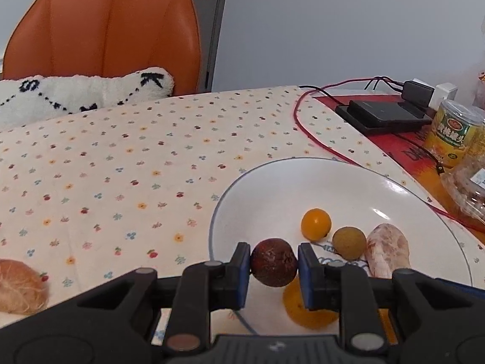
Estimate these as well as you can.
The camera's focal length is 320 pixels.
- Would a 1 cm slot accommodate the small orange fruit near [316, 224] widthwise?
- Nope.
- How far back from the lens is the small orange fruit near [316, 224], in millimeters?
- About 245 mm.
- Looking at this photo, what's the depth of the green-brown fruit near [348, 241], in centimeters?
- About 23.6 cm.
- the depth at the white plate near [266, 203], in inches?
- About 10.1 in.
